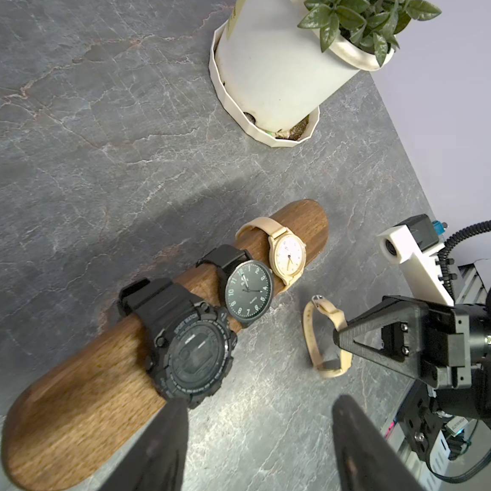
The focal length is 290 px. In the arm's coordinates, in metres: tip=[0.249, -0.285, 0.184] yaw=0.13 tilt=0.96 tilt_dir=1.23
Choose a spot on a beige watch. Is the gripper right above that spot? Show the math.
Beige watch: at (287, 258)
Going straight down, the gripper lands at: (139, 384)
Gap right in the picture ≈ 0.075 m
Gap up in the picture ≈ 0.084 m
Picture right, in the arm's axes = (cos(yaw), sin(yaw)) = (cos(0.13), sin(0.13)) = (0.992, 0.130)
Picture up, in the arm's axes = (-sin(yaw), cos(yaw)) = (-0.130, 0.992)
Move = gap right × picture right + gap up × picture up = 0.075 × (0.992, 0.130) + 0.084 × (-0.130, 0.992) = (0.063, 0.093) m
New position = tip + move = (0.249, -0.285) + (0.063, 0.093) = (0.312, -0.192) m
Distance to move = √(0.063² + 0.093²) = 0.112 m
Lined up (within 0.02 m)? 0.112 ≥ 0.02, so no
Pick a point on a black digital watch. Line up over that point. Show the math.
Black digital watch: at (193, 349)
Going straight down, the gripper lands at: (139, 384)
Gap right in the picture ≈ 0.004 m
Gap up in the picture ≈ 0.021 m
Picture right, in the arm's axes = (cos(yaw), sin(yaw)) = (cos(0.13), sin(0.13)) = (0.992, 0.130)
Picture up, in the arm's axes = (-sin(yaw), cos(yaw)) = (-0.130, 0.992)
Move = gap right × picture right + gap up × picture up = 0.004 × (0.992, 0.130) + 0.021 × (-0.130, 0.992) = (0.001, 0.021) m
New position = tip + move = (0.249, -0.285) + (0.001, 0.021) = (0.250, -0.264) m
Distance to move = √(0.001² + 0.021²) = 0.021 m
Lined up to begin with (within 0.02 m)? 0.021 ≥ 0.02, so no
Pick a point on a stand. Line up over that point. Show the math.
Stand: at (90, 397)
Going straight down, the gripper lands at: (139, 384)
Gap right in the picture ≈ -0.042 m
Gap up in the picture ≈ 0.000 m
Picture right, in the arm's axes = (cos(yaw), sin(yaw)) = (cos(0.13), sin(0.13)) = (0.992, 0.130)
Picture up, in the arm's axes = (-sin(yaw), cos(yaw)) = (-0.130, 0.992)
Move = gap right × picture right + gap up × picture up = -0.042 × (0.992, 0.130) + 0.000 × (-0.130, 0.992) = (-0.042, -0.005) m
New position = tip + move = (0.249, -0.285) + (-0.042, -0.005) = (0.207, -0.290) m
Distance to move = √((-0.042)² + (-0.005)²) = 0.042 m
Lined up to begin with (within 0.02 m)? 0.042 ≥ 0.02, so no
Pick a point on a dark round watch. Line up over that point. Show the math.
Dark round watch: at (247, 290)
Going straight down, the gripper lands at: (139, 384)
Gap right in the picture ≈ 0.042 m
Gap up in the picture ≈ 0.058 m
Picture right, in the arm's axes = (cos(yaw), sin(yaw)) = (cos(0.13), sin(0.13)) = (0.992, 0.130)
Picture up, in the arm's axes = (-sin(yaw), cos(yaw)) = (-0.130, 0.992)
Move = gap right × picture right + gap up × picture up = 0.042 × (0.992, 0.130) + 0.058 × (-0.130, 0.992) = (0.034, 0.063) m
New position = tip + move = (0.249, -0.285) + (0.034, 0.063) = (0.283, -0.222) m
Distance to move = √(0.034² + 0.063²) = 0.072 m
Lined up to begin with (within 0.02 m)? 0.072 ≥ 0.02, so no
